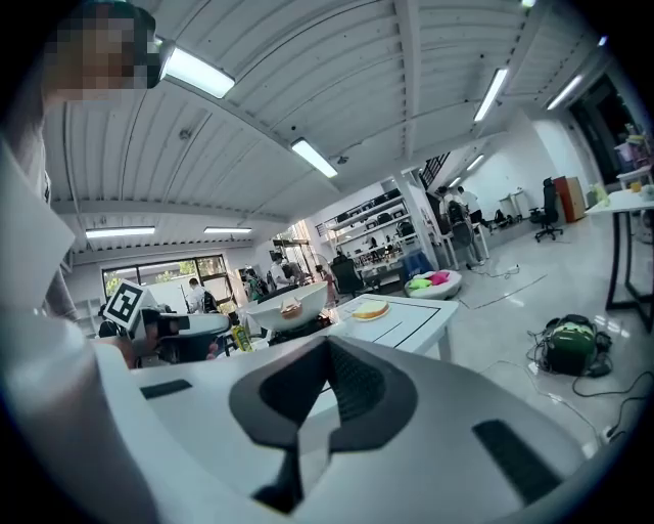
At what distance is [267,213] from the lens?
382.0 cm

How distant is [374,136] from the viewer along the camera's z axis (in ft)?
6.83

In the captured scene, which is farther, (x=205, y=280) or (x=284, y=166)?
(x=205, y=280)

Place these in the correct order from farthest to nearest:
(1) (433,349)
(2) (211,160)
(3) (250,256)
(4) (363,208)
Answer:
(3) (250,256), (4) (363,208), (2) (211,160), (1) (433,349)

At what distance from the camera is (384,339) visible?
1.282 ft

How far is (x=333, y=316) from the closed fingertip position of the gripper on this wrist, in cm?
41.1

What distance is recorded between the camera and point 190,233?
2.94m

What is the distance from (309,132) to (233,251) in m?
3.81

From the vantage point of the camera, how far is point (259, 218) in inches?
140.89

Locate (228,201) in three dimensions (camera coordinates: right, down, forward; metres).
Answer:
(-1.921, -1.143, 2.624)

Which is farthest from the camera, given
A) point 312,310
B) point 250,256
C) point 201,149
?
point 250,256

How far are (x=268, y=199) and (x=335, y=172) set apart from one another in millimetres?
1606

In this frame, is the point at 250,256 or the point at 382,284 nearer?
the point at 382,284

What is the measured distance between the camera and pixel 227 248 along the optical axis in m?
4.12

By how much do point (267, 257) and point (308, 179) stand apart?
8.817ft

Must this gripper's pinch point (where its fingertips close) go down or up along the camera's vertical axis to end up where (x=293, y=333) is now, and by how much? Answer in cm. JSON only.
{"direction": "down", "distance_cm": 17.6}

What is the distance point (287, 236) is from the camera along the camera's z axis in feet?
14.68

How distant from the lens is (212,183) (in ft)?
6.49

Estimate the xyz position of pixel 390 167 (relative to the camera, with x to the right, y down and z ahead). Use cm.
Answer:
(153.9, -220.5, 322.0)

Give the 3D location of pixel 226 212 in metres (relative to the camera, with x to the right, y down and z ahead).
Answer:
(-2.123, -0.999, 2.866)

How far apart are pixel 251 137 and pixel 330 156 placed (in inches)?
55.37

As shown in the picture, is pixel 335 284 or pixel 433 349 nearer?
pixel 433 349

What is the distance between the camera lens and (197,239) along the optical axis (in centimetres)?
339.5

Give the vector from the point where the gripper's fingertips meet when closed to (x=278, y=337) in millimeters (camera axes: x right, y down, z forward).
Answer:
(-147, 196, 346)

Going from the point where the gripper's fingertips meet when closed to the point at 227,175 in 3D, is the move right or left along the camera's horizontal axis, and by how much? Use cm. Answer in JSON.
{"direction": "left", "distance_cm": 153.7}

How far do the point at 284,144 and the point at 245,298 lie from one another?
3982 millimetres

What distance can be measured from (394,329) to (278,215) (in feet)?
14.32
